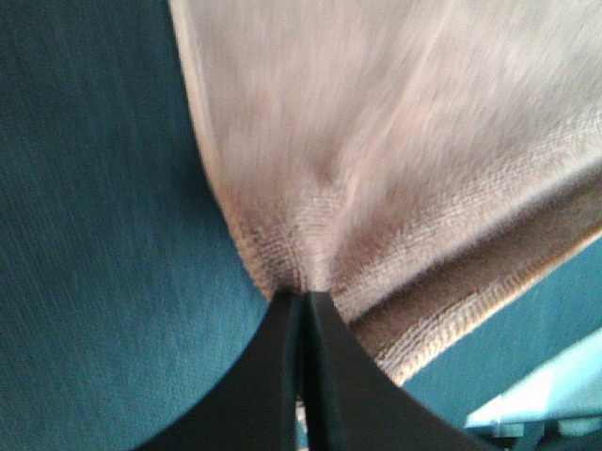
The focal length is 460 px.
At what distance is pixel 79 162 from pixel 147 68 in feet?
0.104

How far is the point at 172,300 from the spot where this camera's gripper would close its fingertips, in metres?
0.053

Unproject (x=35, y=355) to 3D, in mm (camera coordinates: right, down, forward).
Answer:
(-77, 44, 137)

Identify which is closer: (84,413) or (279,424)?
(279,424)

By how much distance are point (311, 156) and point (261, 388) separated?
0.302 ft

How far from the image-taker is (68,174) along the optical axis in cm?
12.7

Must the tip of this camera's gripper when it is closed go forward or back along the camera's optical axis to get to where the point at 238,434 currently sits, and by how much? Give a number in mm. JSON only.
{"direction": "back", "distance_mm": 59}

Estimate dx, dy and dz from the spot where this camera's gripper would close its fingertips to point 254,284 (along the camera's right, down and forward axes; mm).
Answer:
(-15, -4, 38)

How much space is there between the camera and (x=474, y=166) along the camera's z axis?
19.1 centimetres

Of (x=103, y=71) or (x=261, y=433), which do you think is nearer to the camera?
(x=261, y=433)

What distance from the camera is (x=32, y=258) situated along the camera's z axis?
0.129 meters

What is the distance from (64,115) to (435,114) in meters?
0.127

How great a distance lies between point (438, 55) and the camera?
17.2cm

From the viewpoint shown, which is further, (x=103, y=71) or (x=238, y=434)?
(x=103, y=71)

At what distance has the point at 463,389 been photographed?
24.9cm

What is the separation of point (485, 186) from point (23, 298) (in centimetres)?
17.1

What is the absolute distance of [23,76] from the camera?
11.6 cm

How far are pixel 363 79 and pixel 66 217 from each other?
0.102m

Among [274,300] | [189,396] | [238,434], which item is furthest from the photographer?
[189,396]

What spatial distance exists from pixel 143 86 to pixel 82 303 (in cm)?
6.6

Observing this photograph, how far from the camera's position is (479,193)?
193mm

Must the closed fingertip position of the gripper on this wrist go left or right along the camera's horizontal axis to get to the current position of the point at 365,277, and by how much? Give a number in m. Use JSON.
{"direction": "right", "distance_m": 0.024}

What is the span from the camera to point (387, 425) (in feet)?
0.211

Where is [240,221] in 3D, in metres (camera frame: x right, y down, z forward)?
(-0.019, 0.005, 0.150)

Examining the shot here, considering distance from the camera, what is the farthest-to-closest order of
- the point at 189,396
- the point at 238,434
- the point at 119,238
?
1. the point at 189,396
2. the point at 119,238
3. the point at 238,434

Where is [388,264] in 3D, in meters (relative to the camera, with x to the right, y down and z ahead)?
(0.034, 0.023, 0.177)

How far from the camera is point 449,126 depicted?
182mm
